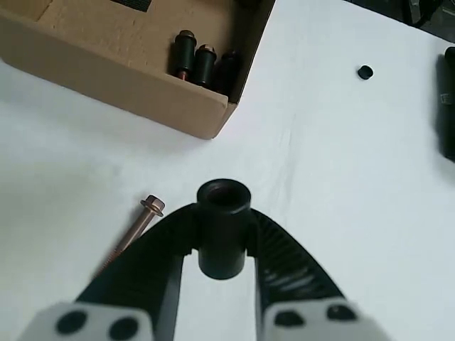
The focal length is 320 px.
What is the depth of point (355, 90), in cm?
35.6
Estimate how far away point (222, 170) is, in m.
0.280
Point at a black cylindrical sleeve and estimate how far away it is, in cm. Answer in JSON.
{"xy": [223, 213], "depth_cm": 11.3}
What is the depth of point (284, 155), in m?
0.302
